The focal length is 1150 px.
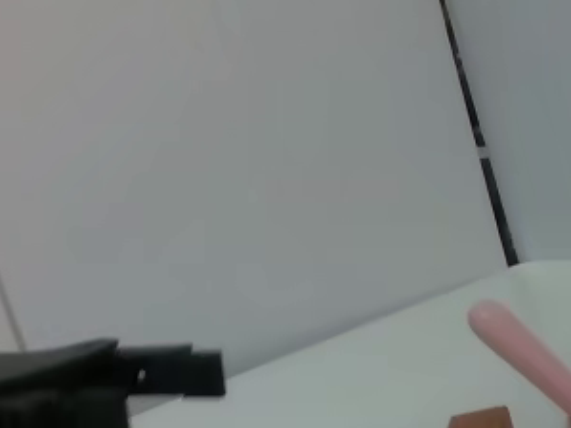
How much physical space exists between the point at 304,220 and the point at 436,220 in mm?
117

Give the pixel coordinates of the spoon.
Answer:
(539, 373)

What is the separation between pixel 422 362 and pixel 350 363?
0.07 meters

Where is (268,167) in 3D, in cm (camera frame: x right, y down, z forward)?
(-1.4, -3.7, 93.5)

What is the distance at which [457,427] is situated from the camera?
0.53 meters

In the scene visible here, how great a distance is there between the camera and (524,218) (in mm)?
975

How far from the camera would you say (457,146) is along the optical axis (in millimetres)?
980

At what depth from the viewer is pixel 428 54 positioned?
0.97 metres

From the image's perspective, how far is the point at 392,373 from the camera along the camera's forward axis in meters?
0.78

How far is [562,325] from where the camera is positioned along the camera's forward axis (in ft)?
2.50

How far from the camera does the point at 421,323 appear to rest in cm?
88.9

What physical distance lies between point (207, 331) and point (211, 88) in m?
0.19

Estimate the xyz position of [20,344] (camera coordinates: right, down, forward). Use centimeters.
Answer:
(-19.7, 9.9, 88.7)

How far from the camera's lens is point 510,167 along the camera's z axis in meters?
0.97

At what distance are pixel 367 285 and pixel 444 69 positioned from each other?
0.19 meters
